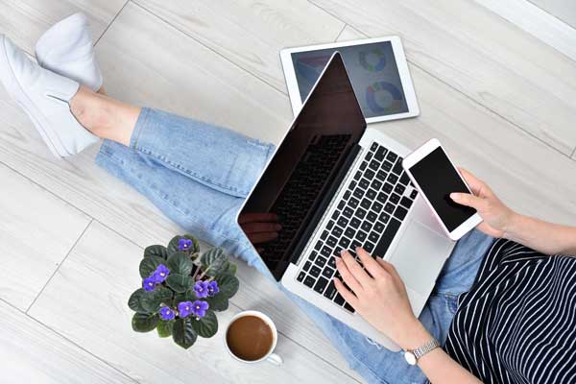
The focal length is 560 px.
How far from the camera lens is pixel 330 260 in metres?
1.01

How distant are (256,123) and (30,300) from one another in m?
0.63

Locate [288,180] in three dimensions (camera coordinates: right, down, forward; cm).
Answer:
(0, -2, 90)

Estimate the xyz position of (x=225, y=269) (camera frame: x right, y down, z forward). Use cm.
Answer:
(-11, 14, 101)

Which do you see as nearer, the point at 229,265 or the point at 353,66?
the point at 229,265

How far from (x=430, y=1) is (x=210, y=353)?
39.6 inches

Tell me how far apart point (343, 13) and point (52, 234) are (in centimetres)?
86

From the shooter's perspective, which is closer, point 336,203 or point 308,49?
point 336,203

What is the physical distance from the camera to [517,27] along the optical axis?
142 centimetres

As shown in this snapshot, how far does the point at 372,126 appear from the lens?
4.36 feet

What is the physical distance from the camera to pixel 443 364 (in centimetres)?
92

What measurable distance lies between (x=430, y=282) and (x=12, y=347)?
0.88 metres

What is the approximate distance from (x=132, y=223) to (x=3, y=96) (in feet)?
1.34

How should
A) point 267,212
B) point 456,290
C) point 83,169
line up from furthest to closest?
point 83,169 → point 456,290 → point 267,212

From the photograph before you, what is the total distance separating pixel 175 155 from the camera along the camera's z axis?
3.48ft

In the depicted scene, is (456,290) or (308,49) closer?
(456,290)

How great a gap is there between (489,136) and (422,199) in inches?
16.3

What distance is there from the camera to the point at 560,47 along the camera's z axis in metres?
1.41

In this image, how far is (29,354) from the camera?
1.18 metres

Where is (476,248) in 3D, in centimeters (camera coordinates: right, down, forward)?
(36, 11, 105)

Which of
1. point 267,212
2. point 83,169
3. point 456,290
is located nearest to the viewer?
point 267,212

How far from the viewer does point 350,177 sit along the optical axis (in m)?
1.05

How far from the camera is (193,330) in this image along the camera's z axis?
3.20ft
